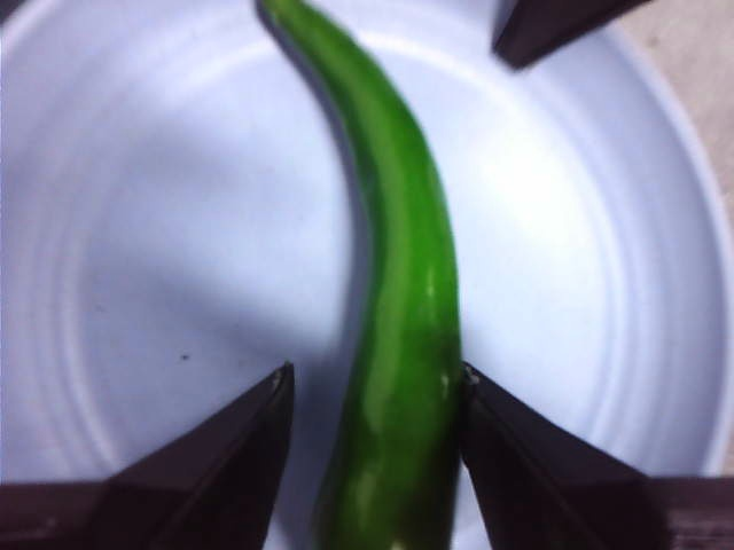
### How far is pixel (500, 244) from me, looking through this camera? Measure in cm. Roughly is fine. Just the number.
18

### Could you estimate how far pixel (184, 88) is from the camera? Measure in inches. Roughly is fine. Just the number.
6

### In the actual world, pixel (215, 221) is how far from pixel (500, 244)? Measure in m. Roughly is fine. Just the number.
0.09

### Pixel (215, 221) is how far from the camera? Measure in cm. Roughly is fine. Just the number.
15

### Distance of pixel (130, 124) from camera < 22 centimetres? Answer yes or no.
Yes

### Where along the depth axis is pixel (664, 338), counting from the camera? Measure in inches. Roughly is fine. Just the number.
7

